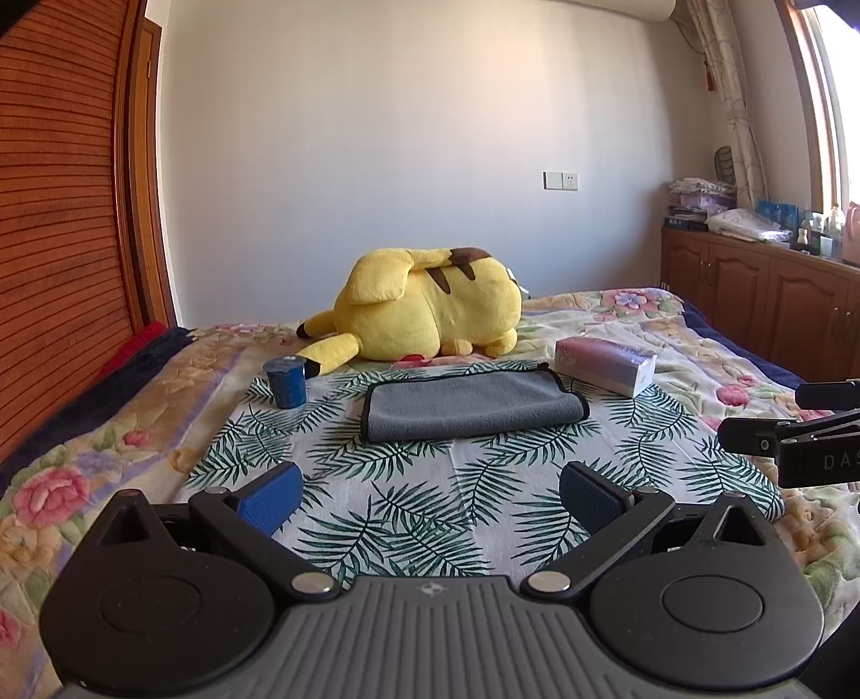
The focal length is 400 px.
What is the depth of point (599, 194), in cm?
167.1
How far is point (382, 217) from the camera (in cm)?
166.7
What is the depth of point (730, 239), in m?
1.244
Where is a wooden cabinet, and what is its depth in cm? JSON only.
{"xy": [753, 290], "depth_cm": 116.9}
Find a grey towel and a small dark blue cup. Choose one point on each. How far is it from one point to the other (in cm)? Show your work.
Grey towel: pixel (473, 404), depth ≈ 54.7 cm
Small dark blue cup: pixel (285, 382), depth ≈ 56.2 cm
Gap across the image ≈ 27.4 cm
Depth gap = 56.2 − 54.7 = 1.5 cm
Total distance = √(gap across the image² + depth gap²) = √(27.4² + 1.5²) = 27.4 cm
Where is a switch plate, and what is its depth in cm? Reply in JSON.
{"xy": [557, 181], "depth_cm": 164.6}
